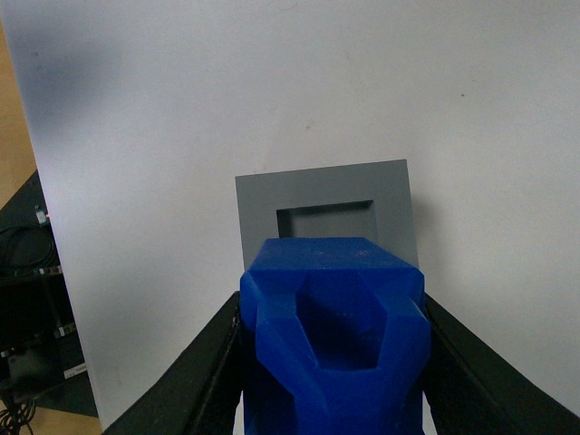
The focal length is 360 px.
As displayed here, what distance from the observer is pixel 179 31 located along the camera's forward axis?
277 mm

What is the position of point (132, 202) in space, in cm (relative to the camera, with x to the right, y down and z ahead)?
(-11.8, -1.4, 26.8)

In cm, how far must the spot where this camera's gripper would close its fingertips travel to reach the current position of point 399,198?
10.3

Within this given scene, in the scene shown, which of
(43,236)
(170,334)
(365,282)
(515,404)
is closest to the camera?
(515,404)

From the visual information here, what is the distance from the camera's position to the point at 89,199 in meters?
0.268

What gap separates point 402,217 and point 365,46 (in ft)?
0.527

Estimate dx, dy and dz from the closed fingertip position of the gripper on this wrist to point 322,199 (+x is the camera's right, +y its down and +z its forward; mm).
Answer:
(8, -34, 83)

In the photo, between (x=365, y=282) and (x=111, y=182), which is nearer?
(x=365, y=282)

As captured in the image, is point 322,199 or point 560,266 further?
point 560,266

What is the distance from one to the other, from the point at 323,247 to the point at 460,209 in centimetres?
18.9

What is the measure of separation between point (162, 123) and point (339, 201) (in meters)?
0.164

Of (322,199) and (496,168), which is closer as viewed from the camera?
(322,199)

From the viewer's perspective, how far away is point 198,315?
10.35 inches

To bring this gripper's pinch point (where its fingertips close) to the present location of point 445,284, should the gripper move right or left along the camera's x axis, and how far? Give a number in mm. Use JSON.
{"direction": "right", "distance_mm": 106}

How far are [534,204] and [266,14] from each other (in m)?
0.250

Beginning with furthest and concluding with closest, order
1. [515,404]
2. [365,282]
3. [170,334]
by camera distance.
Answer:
[170,334]
[365,282]
[515,404]

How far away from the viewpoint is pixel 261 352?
0.074 meters

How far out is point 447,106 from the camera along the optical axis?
0.273 meters

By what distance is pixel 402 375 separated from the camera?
69 mm

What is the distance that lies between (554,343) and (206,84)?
322mm

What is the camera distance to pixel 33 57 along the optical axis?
0.275m

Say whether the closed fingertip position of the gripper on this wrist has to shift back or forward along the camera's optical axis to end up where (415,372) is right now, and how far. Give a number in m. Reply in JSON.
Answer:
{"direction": "back", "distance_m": 0.028}

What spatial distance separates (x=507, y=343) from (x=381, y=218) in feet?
0.537

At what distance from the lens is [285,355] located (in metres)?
0.069

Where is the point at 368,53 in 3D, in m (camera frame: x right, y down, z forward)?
(0.060, -0.129, 0.275)

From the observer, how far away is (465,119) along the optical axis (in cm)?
27.2

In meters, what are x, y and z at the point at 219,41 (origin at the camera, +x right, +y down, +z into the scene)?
(-0.054, -0.139, 0.276)
